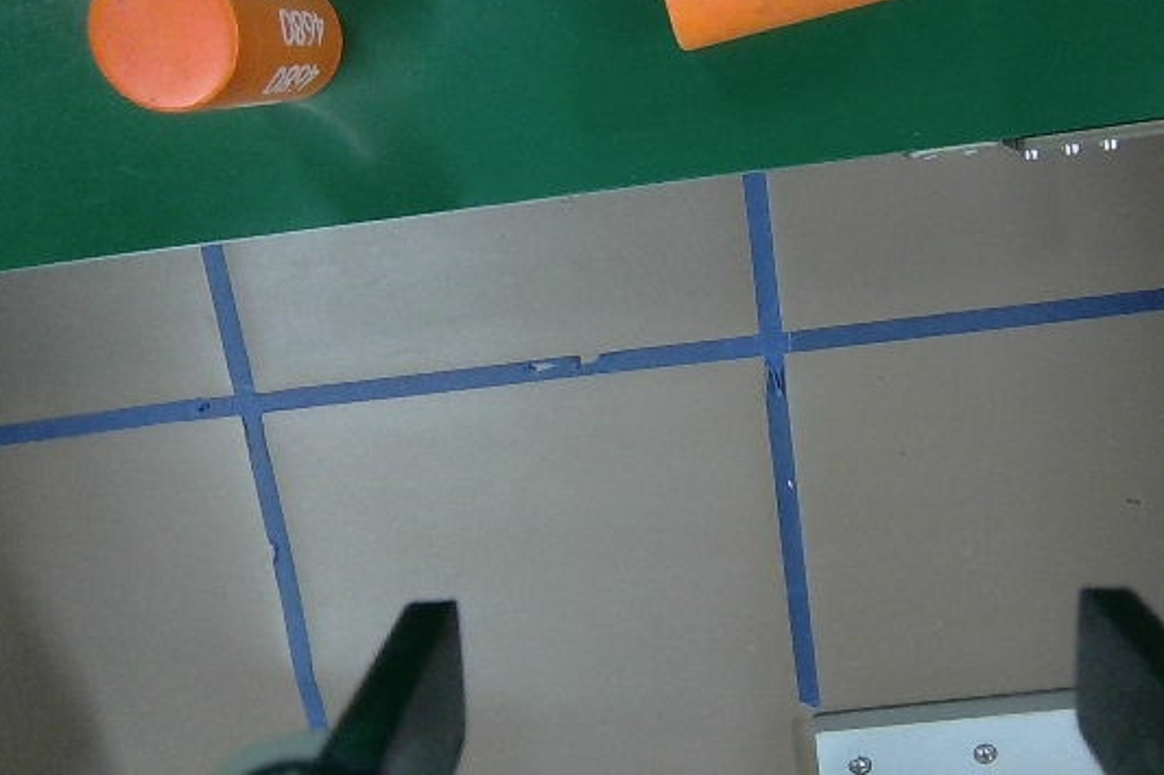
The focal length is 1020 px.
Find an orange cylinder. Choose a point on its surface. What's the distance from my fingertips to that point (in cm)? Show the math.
Where the fingertips would meet: at (762, 616), depth: about 16.0 cm
Orange cylinder: at (191, 33), depth: about 29.3 cm
Forward = object depth - fingertip depth = 29.3 - 16.0 = 13.3 cm
Right of the fingertips: about -15.5 cm
Down from the fingertips: about -12.0 cm
Straight-line distance = sqrt(forward^2 + right^2 + down^2) = sqrt(13.3^2 + (-15.5)^2 + (-12.0)^2) = 23.7 cm
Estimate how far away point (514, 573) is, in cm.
48.8
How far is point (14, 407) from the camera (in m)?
0.480
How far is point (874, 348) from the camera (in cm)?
45.8
